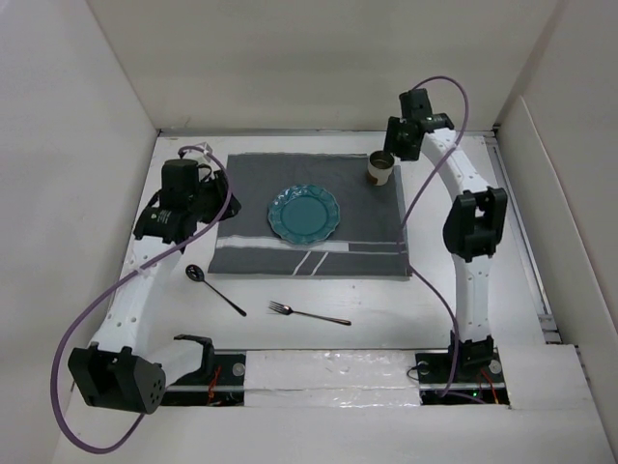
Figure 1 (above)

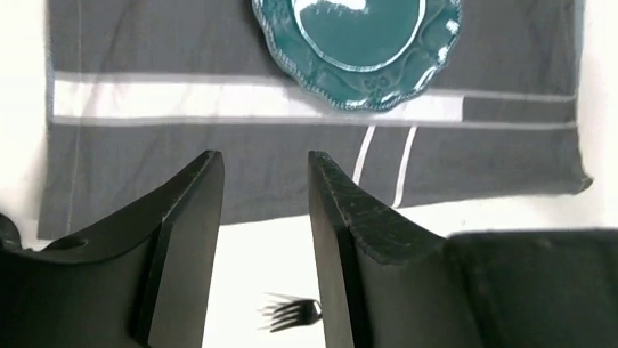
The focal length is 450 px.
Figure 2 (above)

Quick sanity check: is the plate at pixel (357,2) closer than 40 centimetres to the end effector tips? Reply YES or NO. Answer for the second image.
YES
